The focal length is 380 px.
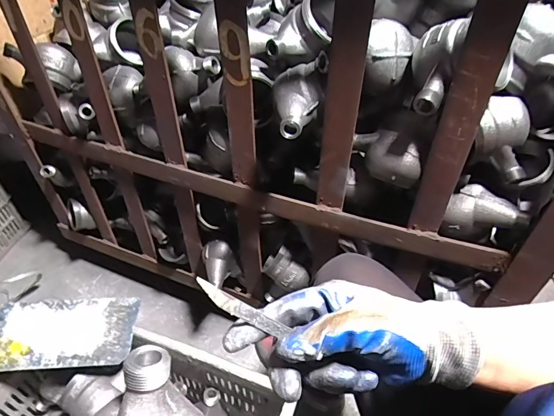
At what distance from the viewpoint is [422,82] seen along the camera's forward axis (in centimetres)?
44.6

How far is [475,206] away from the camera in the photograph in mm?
479

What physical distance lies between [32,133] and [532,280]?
0.90m

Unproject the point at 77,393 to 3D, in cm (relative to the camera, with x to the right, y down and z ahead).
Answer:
(-30.7, 28.5, 59.0)

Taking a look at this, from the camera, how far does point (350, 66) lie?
436 mm

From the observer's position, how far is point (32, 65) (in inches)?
25.08

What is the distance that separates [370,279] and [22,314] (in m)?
0.58

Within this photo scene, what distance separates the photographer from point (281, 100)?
1.549ft

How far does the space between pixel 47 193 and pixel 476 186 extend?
0.89m

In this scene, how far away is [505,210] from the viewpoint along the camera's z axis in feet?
1.53

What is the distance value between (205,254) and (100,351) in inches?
9.77

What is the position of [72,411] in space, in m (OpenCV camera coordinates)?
(-0.315, 0.313, 0.588)

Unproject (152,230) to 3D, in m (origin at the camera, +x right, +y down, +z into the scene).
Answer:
(-0.270, 0.050, 0.832)

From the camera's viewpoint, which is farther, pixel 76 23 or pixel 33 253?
pixel 33 253

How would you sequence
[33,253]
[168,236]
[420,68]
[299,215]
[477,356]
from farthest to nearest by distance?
[33,253], [168,236], [299,215], [420,68], [477,356]

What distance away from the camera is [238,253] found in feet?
2.47

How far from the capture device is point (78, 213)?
0.89 metres

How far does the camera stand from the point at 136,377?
0.698 feet

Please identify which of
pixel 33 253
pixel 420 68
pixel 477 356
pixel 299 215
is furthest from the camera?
pixel 33 253

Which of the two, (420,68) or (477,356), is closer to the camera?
(477,356)

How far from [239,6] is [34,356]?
0.59 meters

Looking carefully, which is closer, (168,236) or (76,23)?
(76,23)

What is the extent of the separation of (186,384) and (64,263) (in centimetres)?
62.0
